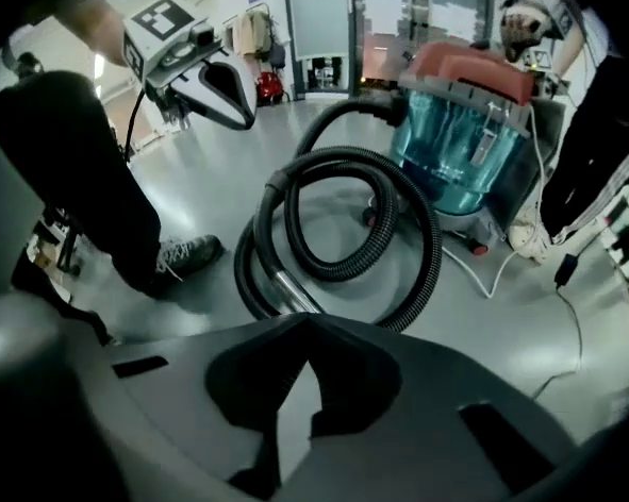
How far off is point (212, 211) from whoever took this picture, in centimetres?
It's 50.3 centimetres away.
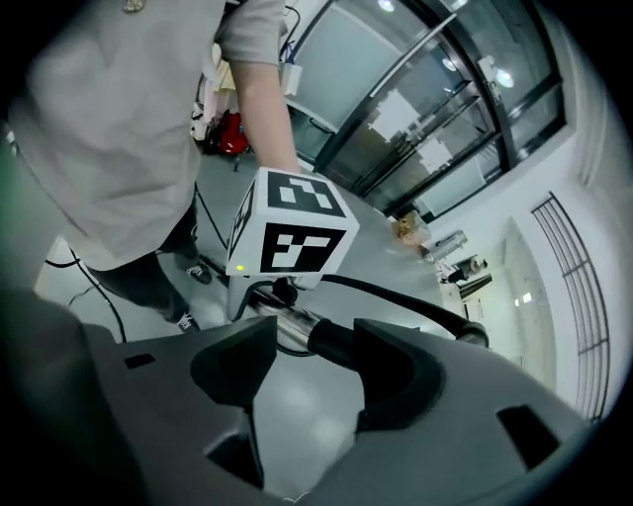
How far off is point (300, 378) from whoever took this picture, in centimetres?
It's 87.8 centimetres away.
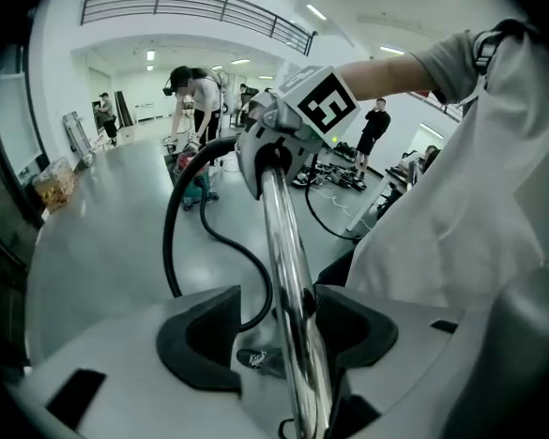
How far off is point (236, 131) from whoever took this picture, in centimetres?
It's 341.6 centimetres away.
